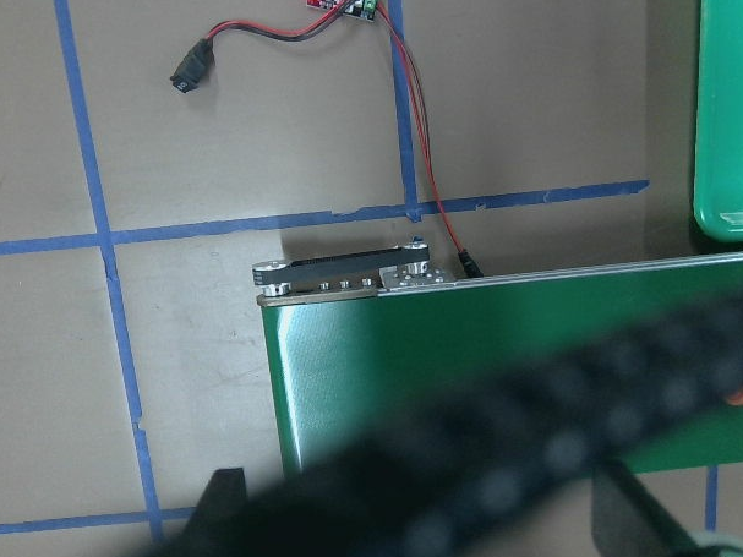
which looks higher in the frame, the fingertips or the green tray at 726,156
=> The green tray at 726,156 is higher in the frame.
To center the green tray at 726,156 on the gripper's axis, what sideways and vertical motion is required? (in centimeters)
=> Go 25.8 cm to the right and 11.6 cm up.
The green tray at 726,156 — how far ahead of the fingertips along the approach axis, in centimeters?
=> Estimated 28.9 cm.
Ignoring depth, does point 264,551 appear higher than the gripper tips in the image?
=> No.
